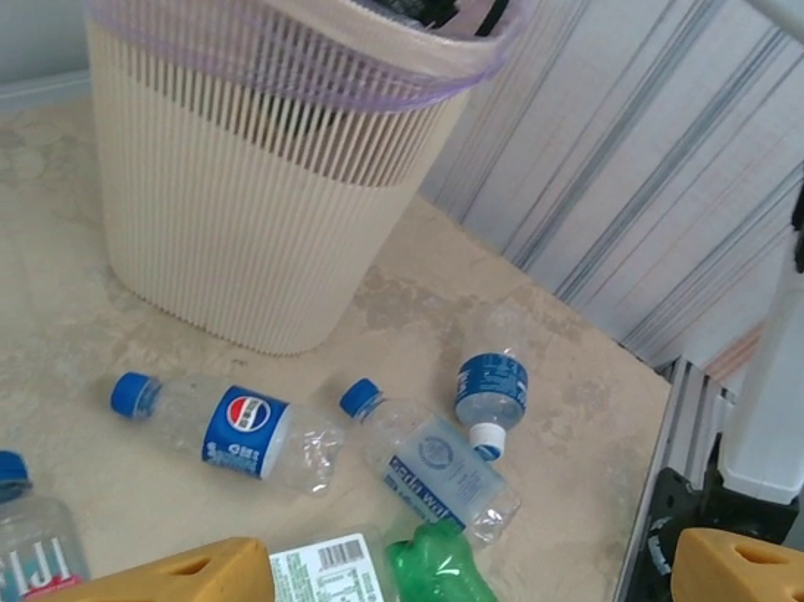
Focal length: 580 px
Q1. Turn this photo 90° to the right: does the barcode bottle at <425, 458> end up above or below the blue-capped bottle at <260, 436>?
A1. Below

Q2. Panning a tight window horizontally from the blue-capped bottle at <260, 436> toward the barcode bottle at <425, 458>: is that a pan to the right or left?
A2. Right

